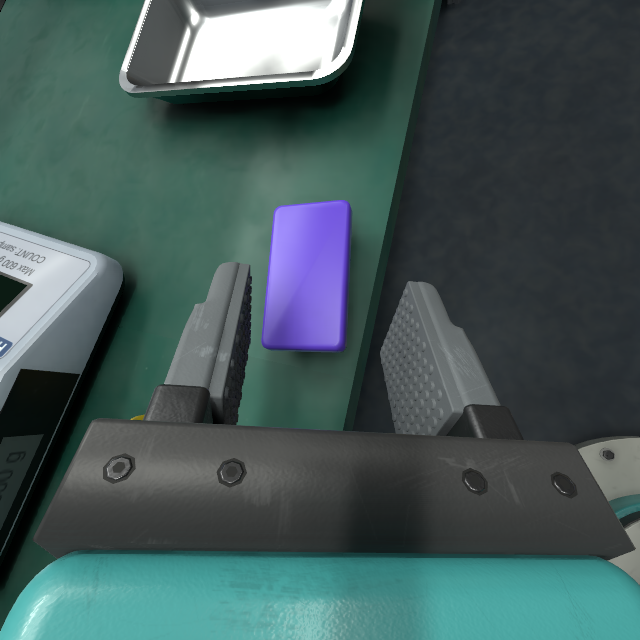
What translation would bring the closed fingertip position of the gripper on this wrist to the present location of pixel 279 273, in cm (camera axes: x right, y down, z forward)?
(-2.1, -2.1, 4.4)

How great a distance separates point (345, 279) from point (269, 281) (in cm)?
3.8

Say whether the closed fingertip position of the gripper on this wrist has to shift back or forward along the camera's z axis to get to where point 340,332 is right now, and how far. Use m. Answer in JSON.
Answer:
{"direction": "forward", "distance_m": 0.029}

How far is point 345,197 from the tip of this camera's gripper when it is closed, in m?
0.098

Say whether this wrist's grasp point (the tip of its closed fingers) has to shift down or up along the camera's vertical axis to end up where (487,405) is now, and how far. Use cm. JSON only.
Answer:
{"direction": "down", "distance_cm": 2.3}

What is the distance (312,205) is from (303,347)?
7.3cm

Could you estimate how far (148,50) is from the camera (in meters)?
0.242

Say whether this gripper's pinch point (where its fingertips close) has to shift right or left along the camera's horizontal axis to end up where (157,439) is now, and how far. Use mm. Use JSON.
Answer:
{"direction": "left", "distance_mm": 29}

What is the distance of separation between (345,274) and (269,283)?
0.038m

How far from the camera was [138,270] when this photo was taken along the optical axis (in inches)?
9.05

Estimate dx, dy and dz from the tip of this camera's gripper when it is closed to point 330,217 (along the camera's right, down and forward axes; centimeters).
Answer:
(0.4, -4.8, 4.4)

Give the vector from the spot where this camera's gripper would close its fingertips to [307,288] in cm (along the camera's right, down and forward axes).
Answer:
(-0.7, -1.3, 3.8)

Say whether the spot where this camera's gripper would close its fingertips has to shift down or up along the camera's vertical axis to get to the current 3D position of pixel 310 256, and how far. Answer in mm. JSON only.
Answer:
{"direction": "up", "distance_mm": 29}

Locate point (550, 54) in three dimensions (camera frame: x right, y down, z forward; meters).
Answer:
(0.642, -0.740, 0.985)

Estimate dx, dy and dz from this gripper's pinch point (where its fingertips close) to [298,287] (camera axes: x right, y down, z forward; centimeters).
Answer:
(-1.1, -1.3, 4.0)

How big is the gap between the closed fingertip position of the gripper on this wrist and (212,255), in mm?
115

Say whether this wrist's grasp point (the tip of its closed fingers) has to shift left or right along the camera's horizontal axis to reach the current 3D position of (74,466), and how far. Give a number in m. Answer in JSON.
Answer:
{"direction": "left", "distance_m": 0.040}

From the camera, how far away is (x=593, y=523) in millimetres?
62

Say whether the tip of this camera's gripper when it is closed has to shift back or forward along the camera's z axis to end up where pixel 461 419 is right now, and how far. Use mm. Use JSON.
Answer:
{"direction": "back", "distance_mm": 46}

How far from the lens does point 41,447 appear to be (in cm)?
19.6
